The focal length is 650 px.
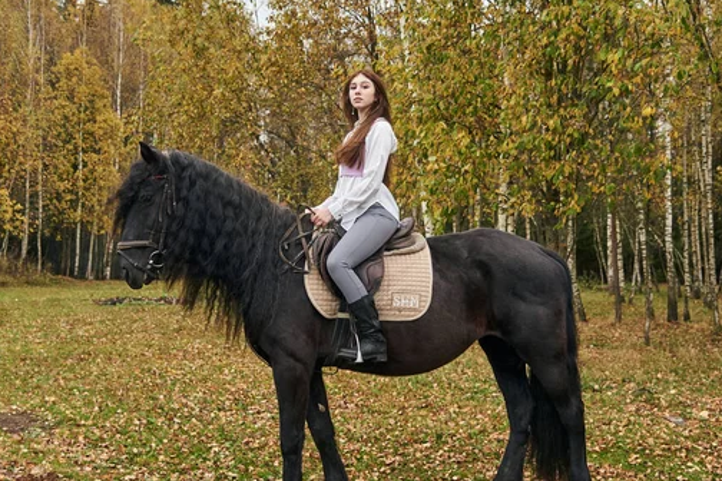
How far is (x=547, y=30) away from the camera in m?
10.5

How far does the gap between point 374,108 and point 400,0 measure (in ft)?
36.9

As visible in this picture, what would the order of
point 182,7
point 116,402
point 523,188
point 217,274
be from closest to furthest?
point 217,274
point 116,402
point 523,188
point 182,7

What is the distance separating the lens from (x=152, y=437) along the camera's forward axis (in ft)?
24.8

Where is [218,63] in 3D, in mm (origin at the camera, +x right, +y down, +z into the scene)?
(-4063, -5043, 18574)

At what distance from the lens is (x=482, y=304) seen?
17.8ft

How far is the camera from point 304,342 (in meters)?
4.94

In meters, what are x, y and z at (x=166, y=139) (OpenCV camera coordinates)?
(-6.03, -3.14, 20.21)

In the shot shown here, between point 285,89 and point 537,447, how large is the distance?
1510 centimetres

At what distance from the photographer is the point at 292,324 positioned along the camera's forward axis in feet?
16.2

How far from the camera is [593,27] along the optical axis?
32.3 ft

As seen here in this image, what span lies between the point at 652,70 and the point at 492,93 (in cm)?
306

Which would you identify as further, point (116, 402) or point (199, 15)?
point (199, 15)

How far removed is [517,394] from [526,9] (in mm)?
8842

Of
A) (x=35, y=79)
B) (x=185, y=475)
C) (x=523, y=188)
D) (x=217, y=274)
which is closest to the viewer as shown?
(x=217, y=274)

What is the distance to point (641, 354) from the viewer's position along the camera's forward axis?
13.6m

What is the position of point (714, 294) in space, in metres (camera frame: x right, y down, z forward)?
(8.67, 1.32, 15.80)

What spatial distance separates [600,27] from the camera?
985 centimetres

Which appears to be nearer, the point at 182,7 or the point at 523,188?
the point at 523,188

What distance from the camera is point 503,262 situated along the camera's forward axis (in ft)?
17.7

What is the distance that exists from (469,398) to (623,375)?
3247mm

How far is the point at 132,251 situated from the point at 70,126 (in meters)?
36.1

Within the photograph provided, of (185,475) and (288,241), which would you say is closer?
(288,241)
